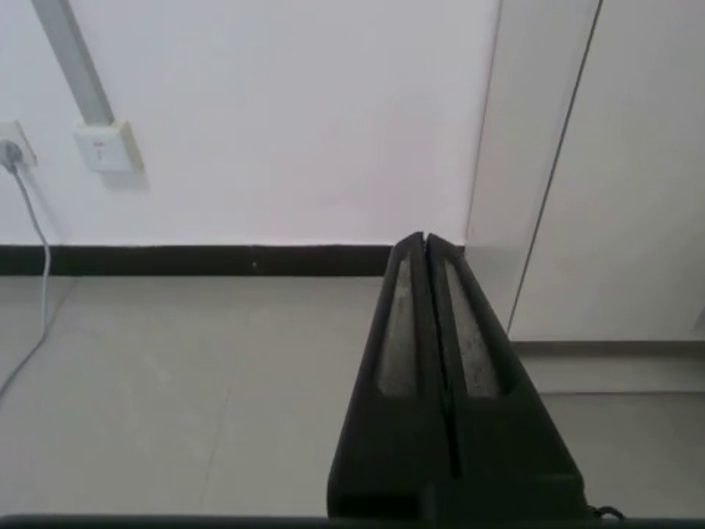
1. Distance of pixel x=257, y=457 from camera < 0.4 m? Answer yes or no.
no
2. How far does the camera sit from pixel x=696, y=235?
0.534 m
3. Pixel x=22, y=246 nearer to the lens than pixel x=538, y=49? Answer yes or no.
no
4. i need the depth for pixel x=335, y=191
0.828 m
